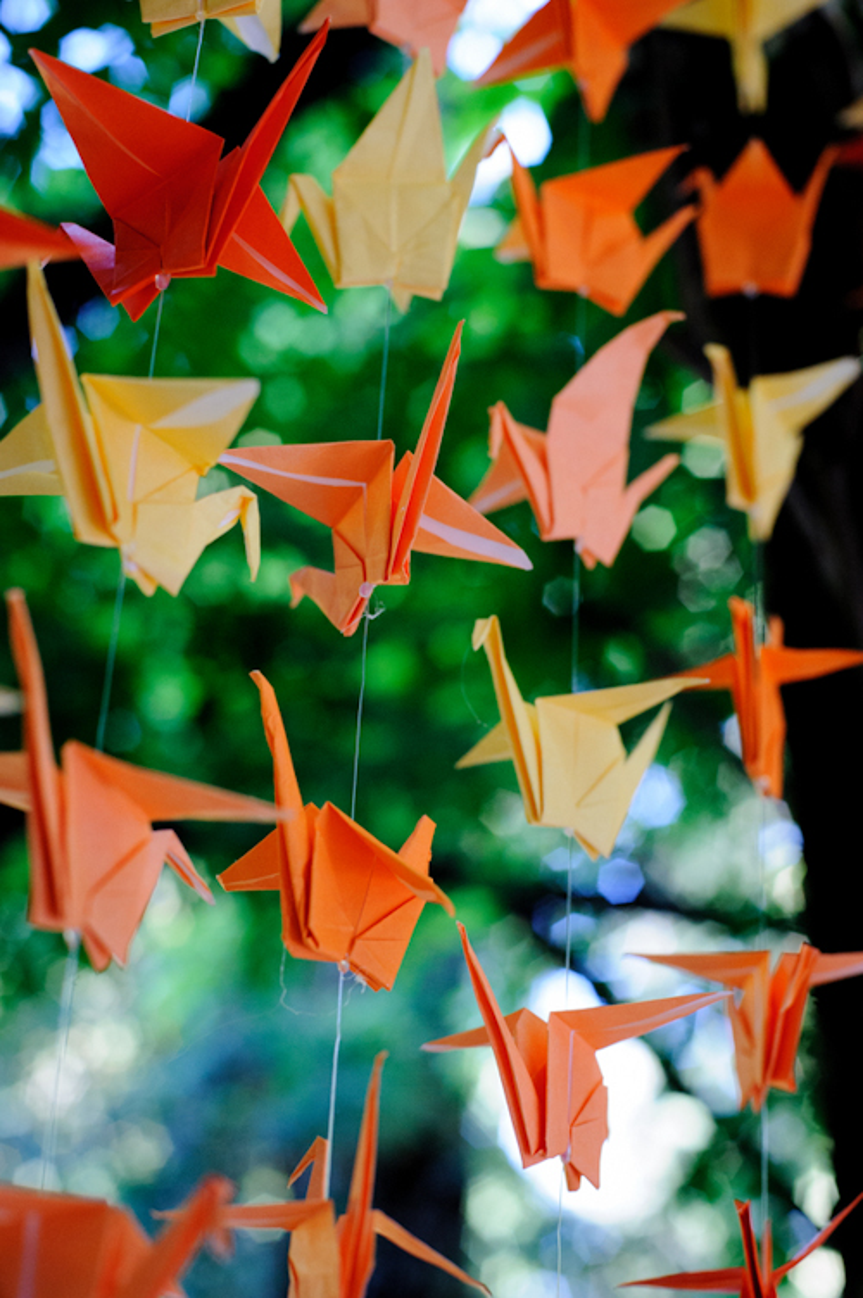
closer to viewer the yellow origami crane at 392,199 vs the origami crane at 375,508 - The origami crane
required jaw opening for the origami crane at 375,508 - 8.2 centimetres
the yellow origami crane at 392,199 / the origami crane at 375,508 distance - 11.5 centimetres
